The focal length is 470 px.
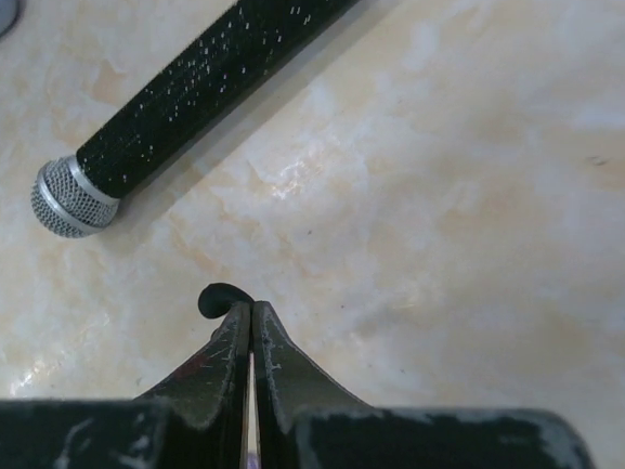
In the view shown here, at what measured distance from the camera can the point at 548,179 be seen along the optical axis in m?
0.214

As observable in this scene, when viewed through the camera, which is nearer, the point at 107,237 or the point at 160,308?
the point at 160,308

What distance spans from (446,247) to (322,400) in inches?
6.40

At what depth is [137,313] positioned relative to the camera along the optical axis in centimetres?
28.2

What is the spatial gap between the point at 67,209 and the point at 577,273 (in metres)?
0.258

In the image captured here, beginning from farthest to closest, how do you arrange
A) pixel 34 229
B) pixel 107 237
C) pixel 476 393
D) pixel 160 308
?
pixel 34 229
pixel 107 237
pixel 160 308
pixel 476 393

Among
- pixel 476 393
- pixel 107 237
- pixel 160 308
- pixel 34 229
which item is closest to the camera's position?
pixel 476 393

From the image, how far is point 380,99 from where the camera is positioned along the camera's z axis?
0.247 meters

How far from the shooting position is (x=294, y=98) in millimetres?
265

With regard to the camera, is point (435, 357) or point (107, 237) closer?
point (435, 357)

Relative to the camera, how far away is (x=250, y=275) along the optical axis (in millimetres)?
257

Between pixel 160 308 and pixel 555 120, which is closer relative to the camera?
pixel 555 120

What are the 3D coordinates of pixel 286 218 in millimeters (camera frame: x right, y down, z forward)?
(-15, -9, 255)

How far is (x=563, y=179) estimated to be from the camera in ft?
0.694

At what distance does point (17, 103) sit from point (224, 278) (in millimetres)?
246

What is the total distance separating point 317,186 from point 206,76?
0.277 ft

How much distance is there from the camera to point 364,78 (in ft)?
0.826

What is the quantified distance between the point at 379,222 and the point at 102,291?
0.607 ft

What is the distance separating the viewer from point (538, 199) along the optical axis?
0.214 meters

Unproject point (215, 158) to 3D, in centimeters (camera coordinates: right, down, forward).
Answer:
(-5.9, -4.5, 27.8)

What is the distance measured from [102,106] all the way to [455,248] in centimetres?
25.4

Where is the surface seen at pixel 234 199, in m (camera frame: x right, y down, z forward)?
(-0.045, -0.020, 0.269)

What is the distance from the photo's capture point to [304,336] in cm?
24.1
